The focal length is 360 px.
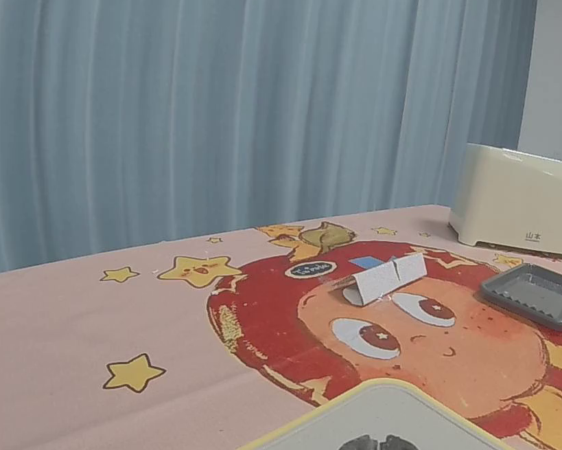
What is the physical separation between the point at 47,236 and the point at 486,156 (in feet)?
3.073

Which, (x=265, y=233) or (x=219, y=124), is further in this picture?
(x=219, y=124)

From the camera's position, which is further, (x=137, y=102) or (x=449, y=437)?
(x=137, y=102)

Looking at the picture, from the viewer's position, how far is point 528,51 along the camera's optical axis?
208.4cm

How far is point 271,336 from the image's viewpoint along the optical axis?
0.258 meters

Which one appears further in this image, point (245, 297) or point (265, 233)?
point (265, 233)

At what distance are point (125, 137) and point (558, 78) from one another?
2746 millimetres

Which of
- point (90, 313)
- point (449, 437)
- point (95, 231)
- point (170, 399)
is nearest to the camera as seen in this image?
point (449, 437)

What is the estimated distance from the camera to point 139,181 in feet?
3.005

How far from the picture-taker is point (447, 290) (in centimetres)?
34.3

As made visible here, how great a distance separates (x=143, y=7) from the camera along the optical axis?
2.626 ft

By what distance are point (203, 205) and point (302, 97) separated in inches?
18.28

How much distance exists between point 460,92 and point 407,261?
1.716 meters

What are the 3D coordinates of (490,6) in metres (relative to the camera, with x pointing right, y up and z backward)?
(1.115, 1.297, -1.650)

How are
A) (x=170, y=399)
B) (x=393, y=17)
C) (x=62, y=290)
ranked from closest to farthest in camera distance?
(x=170, y=399) → (x=62, y=290) → (x=393, y=17)

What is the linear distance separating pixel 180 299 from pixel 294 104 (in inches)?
36.55

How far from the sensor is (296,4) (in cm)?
103.4

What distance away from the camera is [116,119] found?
830 millimetres

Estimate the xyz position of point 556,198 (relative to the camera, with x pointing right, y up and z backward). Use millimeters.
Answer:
(419, 50, -447)

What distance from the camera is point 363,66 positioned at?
125.7cm

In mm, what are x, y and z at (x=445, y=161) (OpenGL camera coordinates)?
(847, 353, -1744)

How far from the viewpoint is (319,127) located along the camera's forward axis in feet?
4.047

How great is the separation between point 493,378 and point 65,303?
34.3cm
